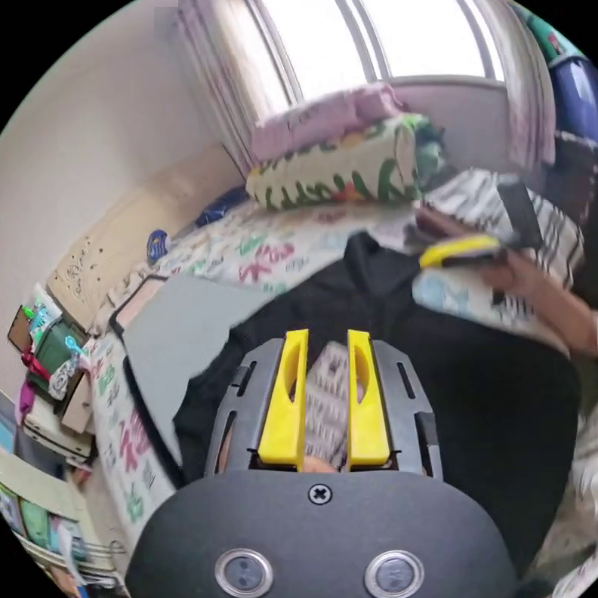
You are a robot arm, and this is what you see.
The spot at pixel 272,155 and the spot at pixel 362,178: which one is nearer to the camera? The spot at pixel 362,178.
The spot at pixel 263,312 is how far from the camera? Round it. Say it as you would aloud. Sixty-seven centimetres.
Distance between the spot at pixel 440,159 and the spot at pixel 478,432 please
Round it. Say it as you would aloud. One hundred twenty-six centimetres.
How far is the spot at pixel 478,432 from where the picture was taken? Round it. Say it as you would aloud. Twenty-four centimetres.
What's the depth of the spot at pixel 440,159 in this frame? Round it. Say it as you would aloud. Eighty-six centimetres.
